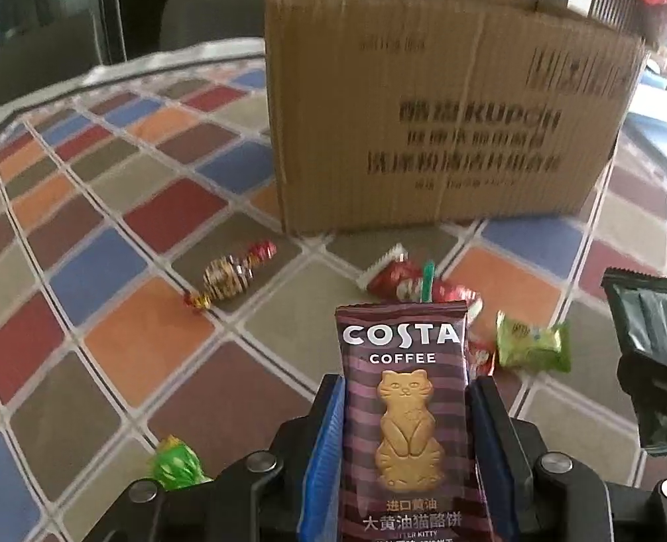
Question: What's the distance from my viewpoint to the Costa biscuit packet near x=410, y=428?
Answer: I'd estimate 112 millimeters.

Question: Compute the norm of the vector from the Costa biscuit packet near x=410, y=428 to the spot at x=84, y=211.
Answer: I get 321 millimeters.

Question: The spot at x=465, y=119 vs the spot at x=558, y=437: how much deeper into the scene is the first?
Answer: By about 42 millimeters.

